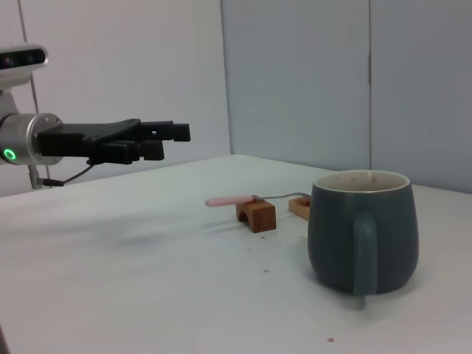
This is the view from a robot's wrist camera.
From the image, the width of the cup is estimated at 8.6 cm.
